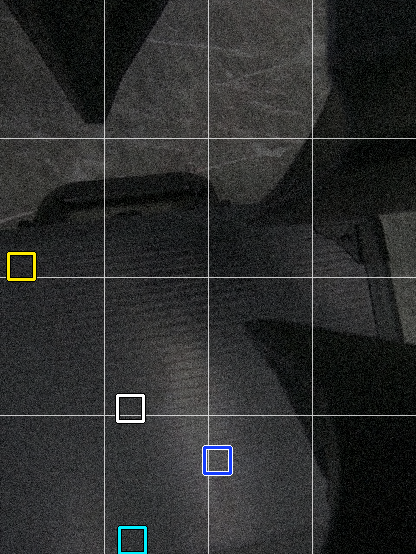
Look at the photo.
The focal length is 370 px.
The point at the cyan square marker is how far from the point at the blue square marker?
Estimated: 59 millimeters.
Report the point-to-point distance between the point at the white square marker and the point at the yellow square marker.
About 100 millimeters.
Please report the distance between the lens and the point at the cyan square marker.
201 millimeters, roughly.
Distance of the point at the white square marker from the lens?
About 208 millimeters.
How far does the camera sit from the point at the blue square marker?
It's 208 millimeters away.
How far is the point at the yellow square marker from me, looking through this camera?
Depth: 210 millimeters.
